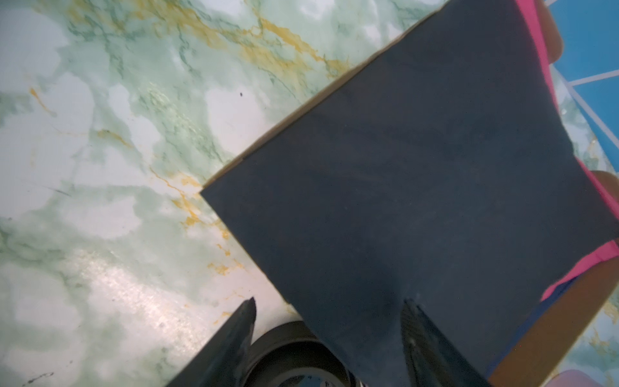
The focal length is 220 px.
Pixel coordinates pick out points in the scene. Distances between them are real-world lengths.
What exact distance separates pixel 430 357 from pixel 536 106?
0.555 feet

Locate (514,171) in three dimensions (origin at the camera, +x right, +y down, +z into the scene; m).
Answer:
(0.127, -0.011, 0.142)

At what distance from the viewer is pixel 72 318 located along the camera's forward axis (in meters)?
0.123

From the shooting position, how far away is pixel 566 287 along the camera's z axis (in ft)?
0.552

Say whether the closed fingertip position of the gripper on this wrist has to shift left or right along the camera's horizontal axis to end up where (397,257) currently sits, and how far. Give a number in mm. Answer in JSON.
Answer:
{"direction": "right", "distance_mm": 40}

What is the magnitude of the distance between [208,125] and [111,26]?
70 mm

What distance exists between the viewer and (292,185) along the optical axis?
10.2 cm

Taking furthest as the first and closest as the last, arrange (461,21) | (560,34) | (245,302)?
(560,34) → (461,21) → (245,302)

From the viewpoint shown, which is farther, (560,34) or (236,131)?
(560,34)

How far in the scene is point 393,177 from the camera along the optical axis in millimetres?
113

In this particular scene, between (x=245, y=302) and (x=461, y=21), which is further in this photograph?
(x=461, y=21)

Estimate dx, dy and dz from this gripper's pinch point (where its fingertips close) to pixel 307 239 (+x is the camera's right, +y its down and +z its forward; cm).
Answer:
(-0.7, -2.8, 0.9)

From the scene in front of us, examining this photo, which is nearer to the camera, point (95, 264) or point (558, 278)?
point (95, 264)

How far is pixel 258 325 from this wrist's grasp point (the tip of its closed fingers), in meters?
0.079

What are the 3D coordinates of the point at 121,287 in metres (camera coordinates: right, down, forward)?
(-0.120, 0.054, 0.129)

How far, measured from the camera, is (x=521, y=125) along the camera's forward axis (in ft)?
0.465

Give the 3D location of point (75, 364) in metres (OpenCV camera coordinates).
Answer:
(-0.142, 0.094, 0.125)

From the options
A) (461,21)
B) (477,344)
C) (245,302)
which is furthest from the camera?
(477,344)

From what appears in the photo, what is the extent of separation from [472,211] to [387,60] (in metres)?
0.096

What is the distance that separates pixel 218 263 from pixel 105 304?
2.52 inches

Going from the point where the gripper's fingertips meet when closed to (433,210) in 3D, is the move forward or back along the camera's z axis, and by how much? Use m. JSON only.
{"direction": "forward", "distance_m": 0.026}

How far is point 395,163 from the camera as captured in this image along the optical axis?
114 millimetres

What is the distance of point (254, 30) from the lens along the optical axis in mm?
142

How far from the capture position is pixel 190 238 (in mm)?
137

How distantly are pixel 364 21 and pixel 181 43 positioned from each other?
12.6 centimetres

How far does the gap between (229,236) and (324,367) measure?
9.6 centimetres

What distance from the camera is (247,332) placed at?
9.4 cm
